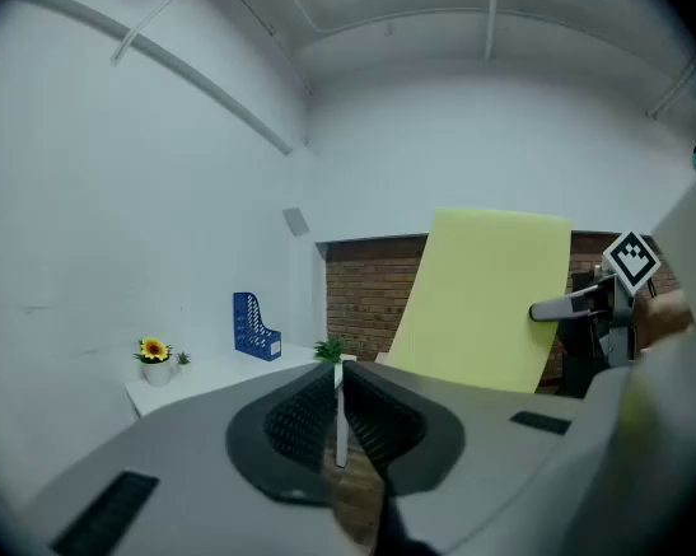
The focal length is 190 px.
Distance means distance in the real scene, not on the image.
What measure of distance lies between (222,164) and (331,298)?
1177 mm

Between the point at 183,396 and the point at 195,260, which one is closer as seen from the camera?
the point at 183,396

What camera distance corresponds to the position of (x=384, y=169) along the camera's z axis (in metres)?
1.23

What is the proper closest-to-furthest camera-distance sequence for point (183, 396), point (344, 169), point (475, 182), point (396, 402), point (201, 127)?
1. point (396, 402)
2. point (183, 396)
3. point (201, 127)
4. point (475, 182)
5. point (344, 169)

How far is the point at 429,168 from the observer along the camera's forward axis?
1138 millimetres

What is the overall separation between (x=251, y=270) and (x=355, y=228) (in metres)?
0.73

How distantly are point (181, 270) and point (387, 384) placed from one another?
0.90 m

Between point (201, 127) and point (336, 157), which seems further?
point (336, 157)

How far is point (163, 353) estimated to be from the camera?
0.46 m

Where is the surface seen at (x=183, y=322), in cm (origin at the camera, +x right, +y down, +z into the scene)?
(-68.6, 19.8, 64.2)

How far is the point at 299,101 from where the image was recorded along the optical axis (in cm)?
127.6

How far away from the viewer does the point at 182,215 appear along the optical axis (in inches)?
24.60

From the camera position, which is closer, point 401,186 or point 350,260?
point 401,186

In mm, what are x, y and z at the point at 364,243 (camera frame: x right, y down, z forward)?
(127, -261, 1440)

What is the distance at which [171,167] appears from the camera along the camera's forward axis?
54.1 cm

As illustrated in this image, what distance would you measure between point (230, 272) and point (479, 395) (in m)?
1.05

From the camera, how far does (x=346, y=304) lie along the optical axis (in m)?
1.48

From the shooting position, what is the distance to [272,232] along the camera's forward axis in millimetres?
1186

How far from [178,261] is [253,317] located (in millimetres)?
452

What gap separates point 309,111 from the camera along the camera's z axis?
4.655ft

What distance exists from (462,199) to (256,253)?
4.360 ft

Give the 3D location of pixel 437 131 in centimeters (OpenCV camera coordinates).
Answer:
(65.6, -103.5, 110.4)

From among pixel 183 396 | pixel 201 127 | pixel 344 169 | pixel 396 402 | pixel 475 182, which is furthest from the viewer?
pixel 344 169
